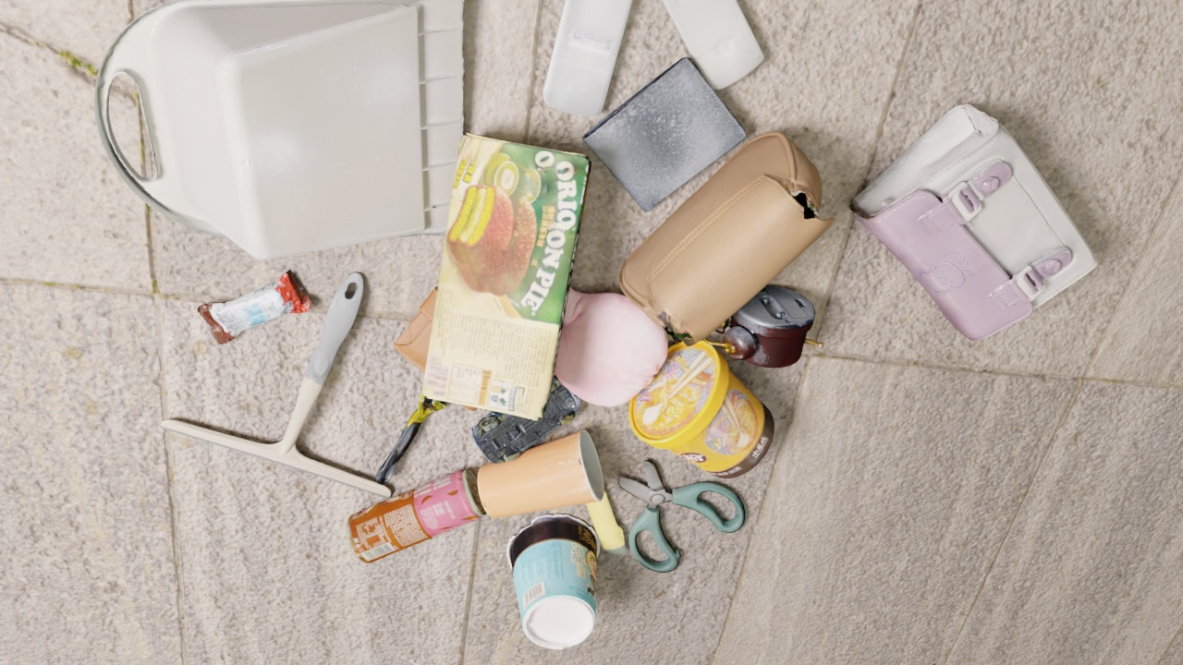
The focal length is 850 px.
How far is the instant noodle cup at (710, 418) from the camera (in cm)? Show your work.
Edges: (656, 374), (766, 453)
Physical span parallel to the image plane ≈ 14.0 cm
Span in pixels = √((766 − 656)² + (453 − 374)²) = 135 px
Distance from the camera = focal length × physical span / span in pixels = 850 × 14.0 / 135 = 88.1 cm
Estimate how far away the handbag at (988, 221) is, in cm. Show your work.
Edges: (912, 145), (1049, 300)
Physical span parallel to the image plane ≈ 20.1 cm
Span in pixels = √((1049 − 912)² + (300 − 145)²) = 207 px
Distance from the camera = focal length × physical span / span in pixels = 850 × 20.1 / 207 = 82.5 cm
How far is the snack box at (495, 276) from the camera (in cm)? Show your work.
Edges: (526, 144), (479, 409)
Physical span parallel to the image plane ≈ 24.3 cm
Span in pixels = √((526 − 479)² + (409 − 144)²) = 269 px
Distance from the camera = focal length × physical span / span in pixels = 850 × 24.3 / 269 = 76.8 cm
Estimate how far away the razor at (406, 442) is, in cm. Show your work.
Edges: (438, 401), (376, 481)
Physical span parallel to the image plane ≈ 10.7 cm
Span in pixels = √((438 − 376)² + (481 − 401)²) = 101 px
Distance from the camera = focal length × physical span / span in pixels = 850 × 10.7 / 101 = 90.0 cm
